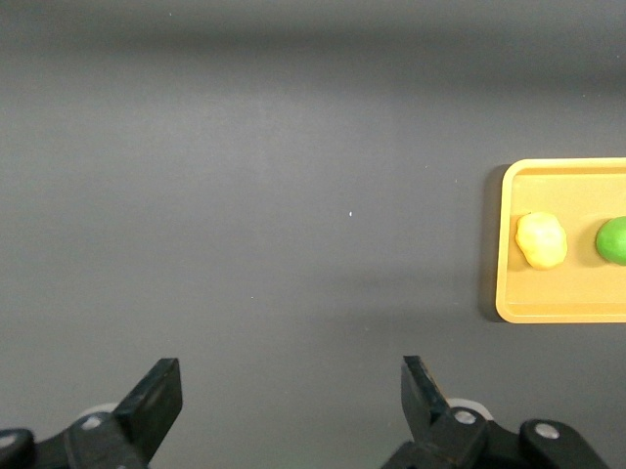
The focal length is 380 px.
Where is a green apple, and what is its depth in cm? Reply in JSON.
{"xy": [611, 234], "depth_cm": 58.3}
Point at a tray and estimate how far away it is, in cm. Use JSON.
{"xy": [581, 190], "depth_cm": 60.9}
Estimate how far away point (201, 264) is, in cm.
64.6
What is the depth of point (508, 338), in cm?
65.1
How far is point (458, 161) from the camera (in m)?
0.610
